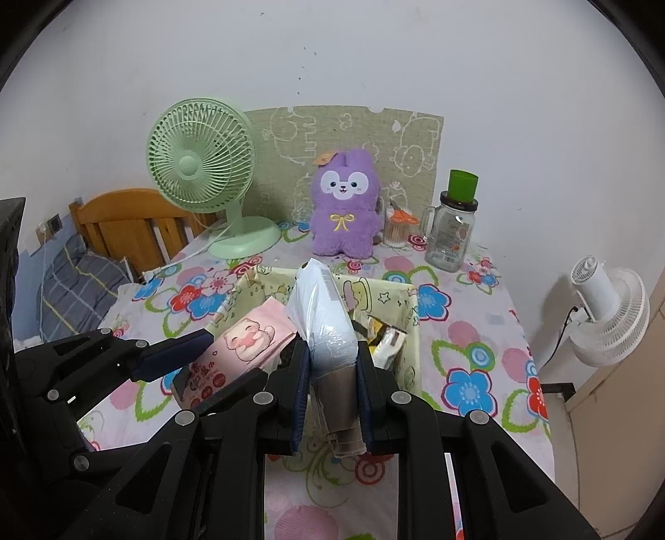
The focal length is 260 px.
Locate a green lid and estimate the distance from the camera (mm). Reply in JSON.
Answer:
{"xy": [462, 187], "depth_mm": 366}

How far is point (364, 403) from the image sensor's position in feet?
0.267

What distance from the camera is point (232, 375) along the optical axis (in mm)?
126

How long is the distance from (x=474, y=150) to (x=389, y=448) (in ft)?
1.844

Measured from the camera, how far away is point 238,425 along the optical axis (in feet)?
0.211

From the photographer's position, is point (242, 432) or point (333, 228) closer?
point (242, 432)

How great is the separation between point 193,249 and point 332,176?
0.350 metres

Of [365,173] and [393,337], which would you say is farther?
[365,173]

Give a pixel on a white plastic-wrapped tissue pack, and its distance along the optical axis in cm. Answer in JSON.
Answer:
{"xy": [324, 324], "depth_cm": 11.3}

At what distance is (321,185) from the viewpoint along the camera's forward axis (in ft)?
1.526

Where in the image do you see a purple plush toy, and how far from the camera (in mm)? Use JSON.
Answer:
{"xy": [345, 212], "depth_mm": 451}

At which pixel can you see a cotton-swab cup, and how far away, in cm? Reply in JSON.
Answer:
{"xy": [396, 228], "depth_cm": 49.1}

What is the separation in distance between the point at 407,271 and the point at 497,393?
26.6 centimetres

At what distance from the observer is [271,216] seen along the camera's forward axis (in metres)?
0.626

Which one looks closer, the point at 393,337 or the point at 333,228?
the point at 393,337

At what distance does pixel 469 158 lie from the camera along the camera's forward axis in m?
0.434

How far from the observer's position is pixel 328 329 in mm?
111

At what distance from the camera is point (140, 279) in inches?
33.15

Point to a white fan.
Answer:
[611, 315]

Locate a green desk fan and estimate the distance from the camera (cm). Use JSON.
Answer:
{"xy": [203, 166], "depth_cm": 33.7}

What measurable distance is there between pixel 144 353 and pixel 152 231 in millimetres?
840

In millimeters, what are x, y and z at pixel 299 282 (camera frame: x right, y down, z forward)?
(-16, -1, 130)

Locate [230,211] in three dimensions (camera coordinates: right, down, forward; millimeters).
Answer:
(-209, -154, 493)
